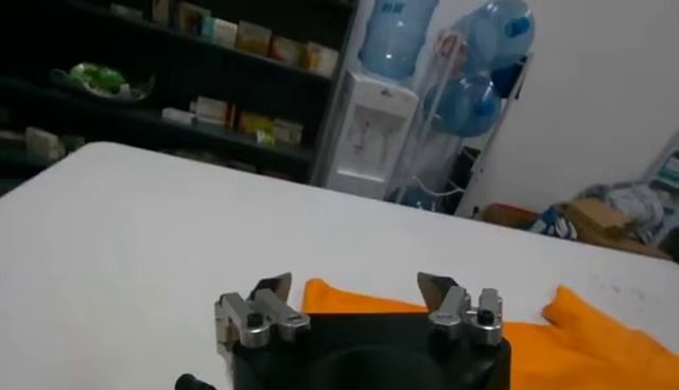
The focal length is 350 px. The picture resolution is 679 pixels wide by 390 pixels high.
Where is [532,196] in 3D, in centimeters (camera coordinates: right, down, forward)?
(122.0, -1.2, 223.3)

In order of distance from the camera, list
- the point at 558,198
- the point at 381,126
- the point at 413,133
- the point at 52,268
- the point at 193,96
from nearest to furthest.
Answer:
the point at 52,268 < the point at 381,126 < the point at 193,96 < the point at 413,133 < the point at 558,198

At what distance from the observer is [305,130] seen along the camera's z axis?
1842 millimetres

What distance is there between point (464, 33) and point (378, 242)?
1378 millimetres

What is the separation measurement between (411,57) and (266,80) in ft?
2.333

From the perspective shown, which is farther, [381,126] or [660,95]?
[660,95]

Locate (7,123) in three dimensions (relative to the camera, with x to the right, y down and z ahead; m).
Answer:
(-1.596, -0.357, 1.647)

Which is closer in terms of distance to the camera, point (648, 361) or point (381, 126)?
point (648, 361)

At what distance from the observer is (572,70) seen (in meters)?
1.891

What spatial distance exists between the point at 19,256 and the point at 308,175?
1384 mm

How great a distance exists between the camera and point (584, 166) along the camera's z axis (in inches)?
85.35

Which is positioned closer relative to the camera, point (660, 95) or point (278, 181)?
point (278, 181)

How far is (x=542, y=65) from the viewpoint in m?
1.865

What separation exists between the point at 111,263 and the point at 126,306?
5.8cm

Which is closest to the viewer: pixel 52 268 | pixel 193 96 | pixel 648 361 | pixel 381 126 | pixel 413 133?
pixel 52 268

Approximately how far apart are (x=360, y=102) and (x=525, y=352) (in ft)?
4.102

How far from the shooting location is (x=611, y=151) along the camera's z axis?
2.135 metres

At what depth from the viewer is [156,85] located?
1694mm

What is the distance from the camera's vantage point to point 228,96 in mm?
1755

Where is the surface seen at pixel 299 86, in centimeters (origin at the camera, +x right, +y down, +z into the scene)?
(-21.9, -56.8, 176.7)

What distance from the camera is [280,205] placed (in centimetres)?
50.7

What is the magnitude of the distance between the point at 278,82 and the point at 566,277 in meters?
1.542

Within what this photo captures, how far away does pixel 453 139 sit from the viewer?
201.4cm
